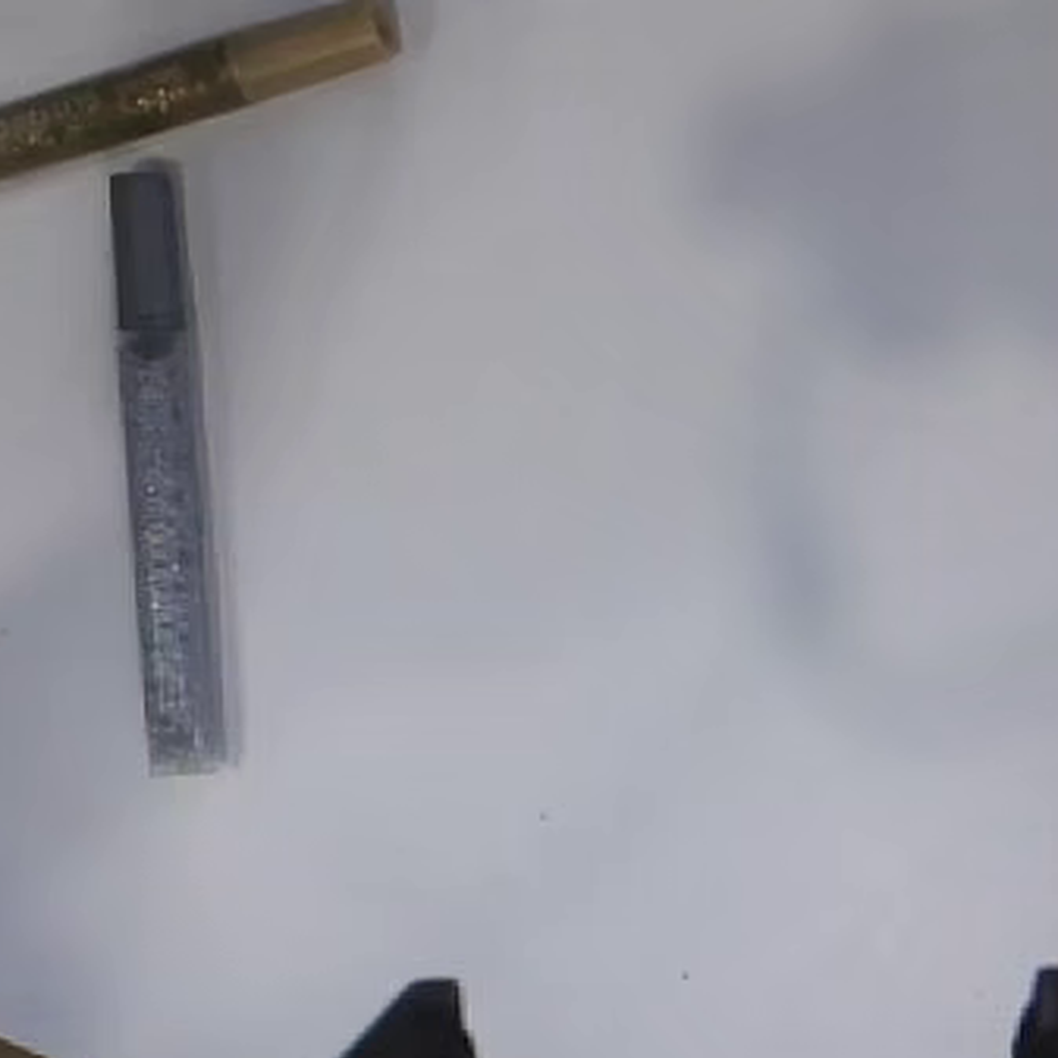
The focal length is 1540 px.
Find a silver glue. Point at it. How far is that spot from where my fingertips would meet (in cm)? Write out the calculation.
Where the fingertips would meet: at (733, 1018), depth ≈ 12.1 cm
Silver glue: at (164, 472), depth ≈ 33.9 cm
Forward = object depth − fingertip depth = 33.9 − 12.1 = 21.8 cm
Right of the fingertips ≈ -12.7 cm
Down from the fingertips ≈ -7.4 cm
Distance = √(forward² + right² + down²) = √(21.8² + (-12.7)² + (-7.4)²) = 26.3 cm
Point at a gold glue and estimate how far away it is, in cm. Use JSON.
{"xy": [124, 105], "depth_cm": 32.9}
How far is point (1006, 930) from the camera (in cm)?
32.7
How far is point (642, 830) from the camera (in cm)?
34.0
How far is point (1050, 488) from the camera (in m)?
0.313
